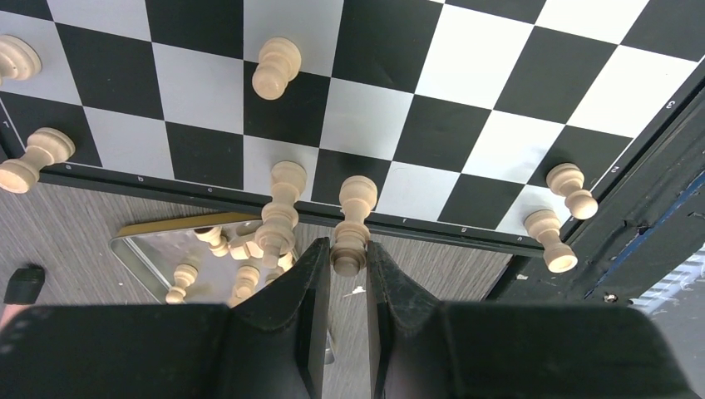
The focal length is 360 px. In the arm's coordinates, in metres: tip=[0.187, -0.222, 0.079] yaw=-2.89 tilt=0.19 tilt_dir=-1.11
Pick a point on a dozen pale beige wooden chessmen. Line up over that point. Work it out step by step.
Dozen pale beige wooden chessmen: pixel (358, 190)
Where the gripper would land: (346, 222)
Gap right in the picture ≈ 0.005 m
Gap up in the picture ≈ 0.008 m
Picture right, in the arm's axes = (cos(yaw), sin(yaw)) = (cos(-2.89), sin(-2.89)) = (-0.969, -0.249)
Picture up, in the arm's axes = (-sin(yaw), cos(yaw)) = (0.249, -0.969)
Move = gap right × picture right + gap up × picture up = 0.005 × (-0.969, -0.249) + 0.008 × (0.249, -0.969) = (-0.003, -0.009) m
Goal = tip + move = (0.187, -0.222) + (-0.003, -0.009) = (0.184, -0.231) m
Length of the move = √((-0.003)² + (-0.009)²) = 0.009 m
Already lined up (within 0.02 m)? 0.009 < 0.02, so yes
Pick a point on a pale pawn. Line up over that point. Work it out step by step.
Pale pawn: pixel (566, 178)
Where the gripper would land: (346, 222)
Gap right in the picture ≈ 0.104 m
Gap up in the picture ≈ 0.010 m
Picture right, in the arm's axes = (cos(yaw), sin(yaw)) = (cos(-2.89), sin(-2.89)) = (-0.969, -0.249)
Picture up, in the arm's axes = (-sin(yaw), cos(yaw)) = (0.249, -0.969)
Move = gap right × picture right + gap up × picture up = 0.104 × (-0.969, -0.249) + 0.010 × (0.249, -0.969) = (-0.098, -0.036) m
Goal = tip + move = (0.187, -0.222) + (-0.098, -0.036) = (0.089, -0.258) m
Length of the move = √((-0.098)² + (-0.036)²) = 0.104 m
Already lined up (within 0.02 m)? 0.104 ≥ 0.02, so no
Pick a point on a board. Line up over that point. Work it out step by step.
Board: pixel (454, 95)
Where the gripper would land: (346, 222)
Gap right in the picture ≈ 0.045 m
Gap up in the picture ≈ 0.046 m
Picture right, in the arm's axes = (cos(yaw), sin(yaw)) = (cos(-2.89), sin(-2.89)) = (-0.969, -0.249)
Picture up, in the arm's axes = (-sin(yaw), cos(yaw)) = (0.249, -0.969)
Move = gap right × picture right + gap up × picture up = 0.045 × (-0.969, -0.249) + 0.046 × (0.249, -0.969) = (-0.032, -0.056) m
Goal = tip + move = (0.187, -0.222) + (-0.032, -0.056) = (0.155, -0.278) m
Length of the move = √((-0.032)² + (-0.056)²) = 0.064 m
Already lined up (within 0.02 m)? 0.064 ≥ 0.02, so no
